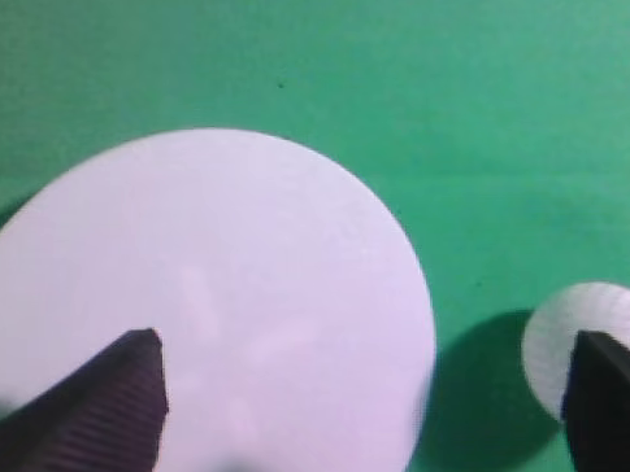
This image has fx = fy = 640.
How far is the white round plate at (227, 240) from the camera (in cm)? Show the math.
Real span ~ 11.9 cm
Edges: (16, 217), (407, 463)
Span in pixels = sqrt((407 - 16)**2 + (463 - 217)**2) = 462 px
Distance from the camera = focal length * real span / span in pixels = 640 * 11.9 / 462 = 16.5 cm
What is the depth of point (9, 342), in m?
0.150
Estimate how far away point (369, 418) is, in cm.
17.6
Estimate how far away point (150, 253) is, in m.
0.161
